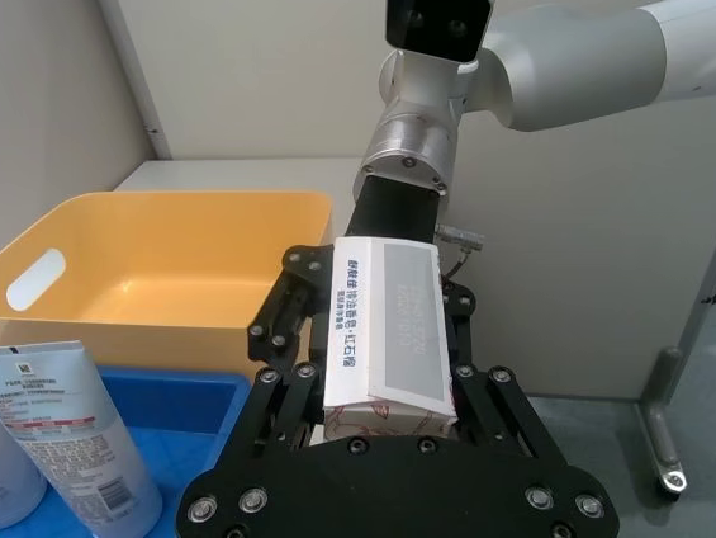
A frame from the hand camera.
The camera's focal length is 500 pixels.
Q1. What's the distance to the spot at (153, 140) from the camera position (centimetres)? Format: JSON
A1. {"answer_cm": 86.5}

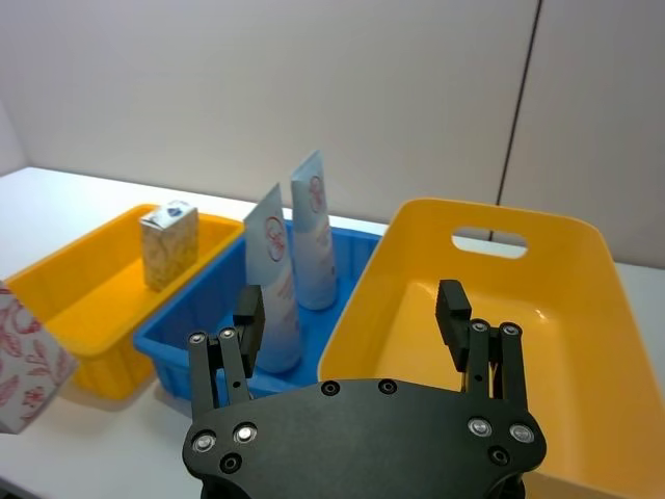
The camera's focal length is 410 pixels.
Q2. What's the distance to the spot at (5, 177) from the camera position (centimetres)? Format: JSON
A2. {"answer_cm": 77.3}

